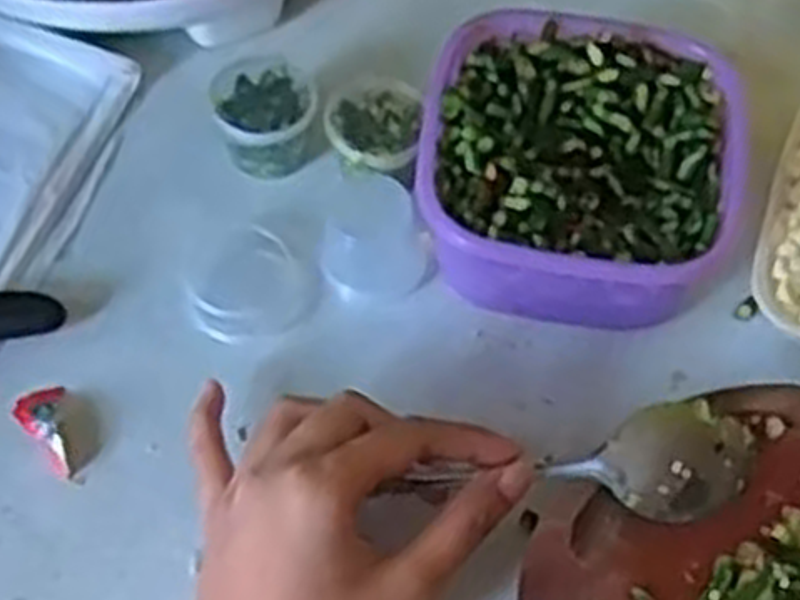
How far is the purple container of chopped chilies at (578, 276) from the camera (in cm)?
50.6
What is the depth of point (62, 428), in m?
0.470
